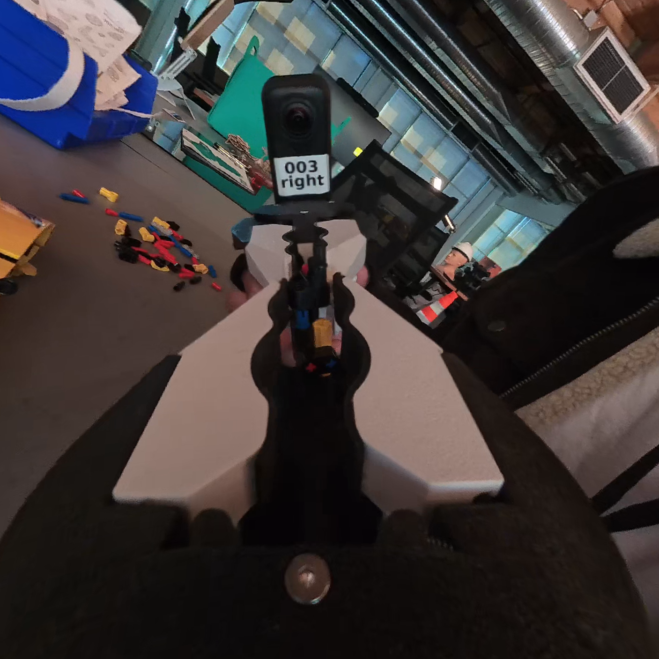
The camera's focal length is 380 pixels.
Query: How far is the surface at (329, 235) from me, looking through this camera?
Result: Close to 8.2 in.
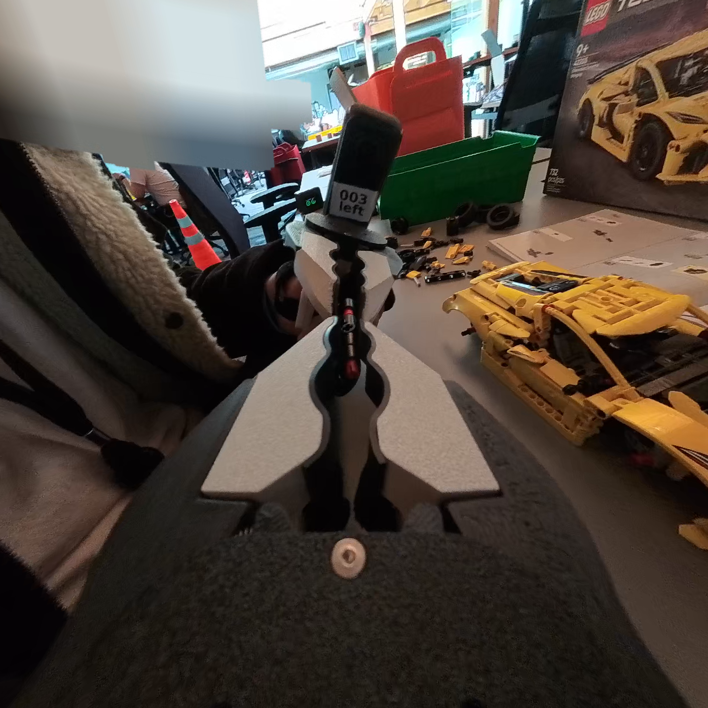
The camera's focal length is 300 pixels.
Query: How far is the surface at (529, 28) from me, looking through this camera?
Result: Close to 47.2 in.
